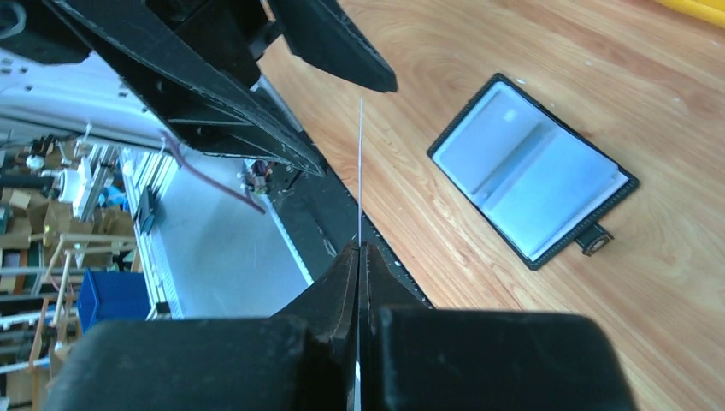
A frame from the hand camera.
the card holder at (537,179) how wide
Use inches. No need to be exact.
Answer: about 4 inches
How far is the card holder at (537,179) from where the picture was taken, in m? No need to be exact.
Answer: about 0.31 meters
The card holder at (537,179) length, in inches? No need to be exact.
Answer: about 7 inches
